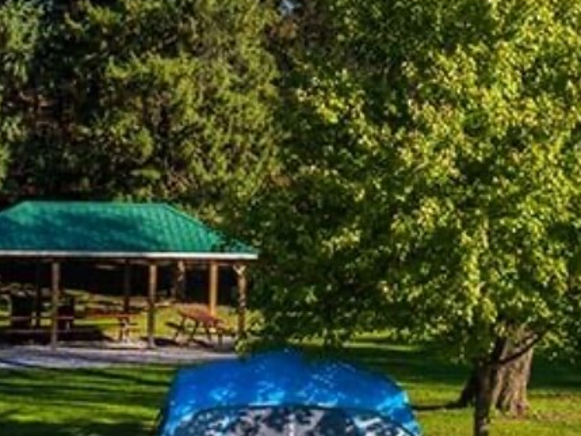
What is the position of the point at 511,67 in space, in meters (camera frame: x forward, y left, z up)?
(14.06, -2.05, 1.40)

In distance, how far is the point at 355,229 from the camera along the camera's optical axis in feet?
46.1

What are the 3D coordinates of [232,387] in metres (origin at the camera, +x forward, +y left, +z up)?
(14.59, 0.56, -1.64)

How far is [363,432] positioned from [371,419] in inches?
6.1

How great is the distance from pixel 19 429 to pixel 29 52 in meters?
26.1

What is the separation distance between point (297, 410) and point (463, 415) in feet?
23.9

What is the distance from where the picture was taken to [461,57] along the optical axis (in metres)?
13.9

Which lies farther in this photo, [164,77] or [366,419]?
[164,77]

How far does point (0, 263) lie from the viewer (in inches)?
1738

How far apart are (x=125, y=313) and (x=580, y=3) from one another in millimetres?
20414

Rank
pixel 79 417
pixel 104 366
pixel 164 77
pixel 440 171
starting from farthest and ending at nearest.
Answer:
pixel 164 77
pixel 104 366
pixel 79 417
pixel 440 171

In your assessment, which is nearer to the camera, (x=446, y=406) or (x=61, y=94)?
(x=446, y=406)

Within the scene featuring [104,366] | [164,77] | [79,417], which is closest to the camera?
[79,417]

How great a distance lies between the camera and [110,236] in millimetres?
32362

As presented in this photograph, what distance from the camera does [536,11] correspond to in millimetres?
14203

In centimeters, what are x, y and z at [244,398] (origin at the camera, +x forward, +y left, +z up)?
(1446, 44, -172)

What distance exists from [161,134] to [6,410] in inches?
856

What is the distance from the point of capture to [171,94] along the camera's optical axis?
42.1 m

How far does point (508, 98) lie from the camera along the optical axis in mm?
13920

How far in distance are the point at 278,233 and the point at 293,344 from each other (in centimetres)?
216

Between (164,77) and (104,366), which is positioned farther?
(164,77)

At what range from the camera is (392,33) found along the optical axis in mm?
15008

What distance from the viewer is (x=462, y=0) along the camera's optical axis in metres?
14.3
